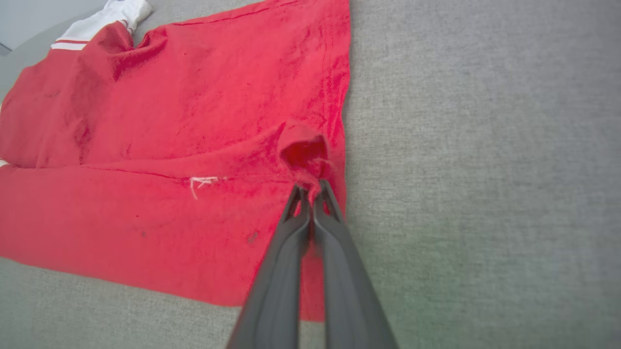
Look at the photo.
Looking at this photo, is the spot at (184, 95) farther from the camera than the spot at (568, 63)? yes
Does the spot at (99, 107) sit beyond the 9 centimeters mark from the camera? yes
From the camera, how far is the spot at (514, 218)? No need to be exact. approx. 11 centimeters
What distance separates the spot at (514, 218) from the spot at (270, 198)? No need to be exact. approx. 12 centimeters
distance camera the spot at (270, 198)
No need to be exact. approx. 14 centimeters
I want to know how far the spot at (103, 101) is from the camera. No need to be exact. approx. 22 centimeters
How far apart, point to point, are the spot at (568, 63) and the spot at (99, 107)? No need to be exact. approx. 36 centimeters
